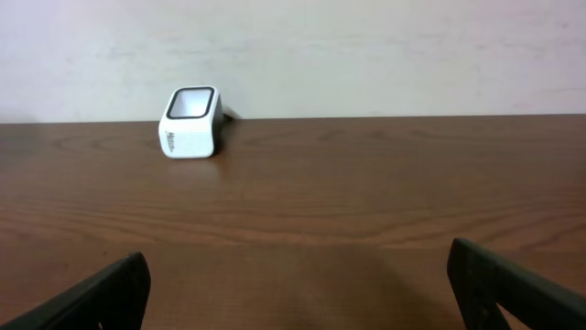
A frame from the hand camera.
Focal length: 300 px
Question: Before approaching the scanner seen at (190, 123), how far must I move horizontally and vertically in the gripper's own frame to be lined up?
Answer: left 15.8 centimetres, down 6.3 centimetres

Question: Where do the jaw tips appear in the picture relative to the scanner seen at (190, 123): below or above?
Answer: below

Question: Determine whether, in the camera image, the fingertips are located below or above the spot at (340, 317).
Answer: above

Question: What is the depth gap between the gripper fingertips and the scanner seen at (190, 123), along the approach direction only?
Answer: about 37.4 centimetres

